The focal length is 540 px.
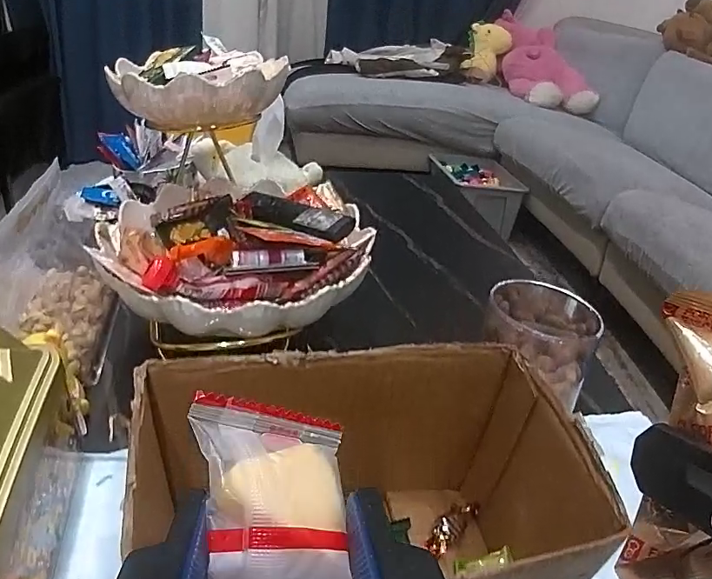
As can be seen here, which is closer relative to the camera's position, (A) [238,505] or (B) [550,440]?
(A) [238,505]

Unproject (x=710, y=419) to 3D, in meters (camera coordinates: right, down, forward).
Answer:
(0.086, 0.027, 0.105)

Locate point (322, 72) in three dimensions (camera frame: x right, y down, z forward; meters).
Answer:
(-0.113, -0.882, 2.044)

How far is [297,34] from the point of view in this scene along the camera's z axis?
237.8 cm

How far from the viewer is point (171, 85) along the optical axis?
17.61 inches

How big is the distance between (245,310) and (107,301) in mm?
247

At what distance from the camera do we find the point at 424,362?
0.319m

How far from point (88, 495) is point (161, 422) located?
0.136 m

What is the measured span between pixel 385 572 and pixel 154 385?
23.1cm

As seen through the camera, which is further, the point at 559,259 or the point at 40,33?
the point at 40,33

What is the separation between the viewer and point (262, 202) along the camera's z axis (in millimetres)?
594

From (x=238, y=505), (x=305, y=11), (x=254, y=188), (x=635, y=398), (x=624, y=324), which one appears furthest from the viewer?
(x=305, y=11)

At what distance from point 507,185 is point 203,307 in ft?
5.012

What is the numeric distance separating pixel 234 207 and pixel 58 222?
19.5 centimetres

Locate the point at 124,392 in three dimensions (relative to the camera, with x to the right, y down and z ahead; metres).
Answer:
(-0.220, 0.095, 0.470)

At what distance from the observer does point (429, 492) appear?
39.0 centimetres

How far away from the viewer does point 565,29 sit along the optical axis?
2413mm

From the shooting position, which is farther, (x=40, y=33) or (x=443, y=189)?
(x=40, y=33)

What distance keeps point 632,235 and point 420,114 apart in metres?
0.928

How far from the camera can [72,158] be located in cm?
230.0

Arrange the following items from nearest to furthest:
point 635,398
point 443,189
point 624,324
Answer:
point 443,189
point 635,398
point 624,324

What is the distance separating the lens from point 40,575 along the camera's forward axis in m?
0.269

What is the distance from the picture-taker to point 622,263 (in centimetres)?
125.0
